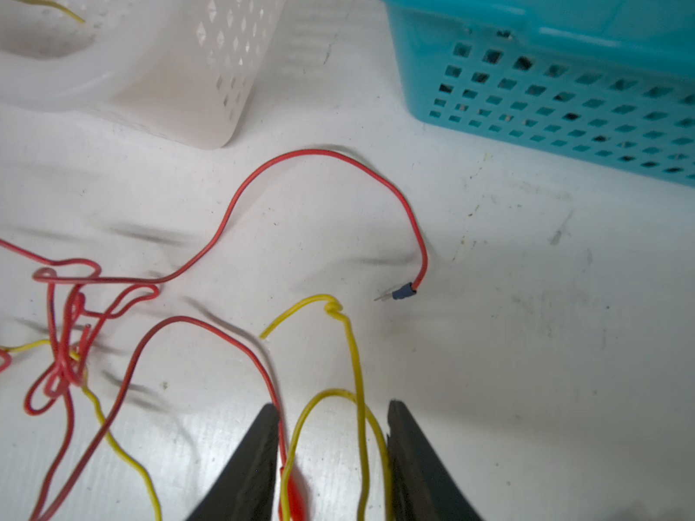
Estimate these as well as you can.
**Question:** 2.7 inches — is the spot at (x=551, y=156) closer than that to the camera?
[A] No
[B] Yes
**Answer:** A

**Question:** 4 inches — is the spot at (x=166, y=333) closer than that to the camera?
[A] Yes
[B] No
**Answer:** B

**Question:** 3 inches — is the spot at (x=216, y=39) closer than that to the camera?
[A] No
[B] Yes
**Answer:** A

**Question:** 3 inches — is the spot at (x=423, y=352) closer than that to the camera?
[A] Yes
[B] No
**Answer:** B

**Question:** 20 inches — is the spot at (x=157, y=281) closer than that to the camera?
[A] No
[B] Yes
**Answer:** B

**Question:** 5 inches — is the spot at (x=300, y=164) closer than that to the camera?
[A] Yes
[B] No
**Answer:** B

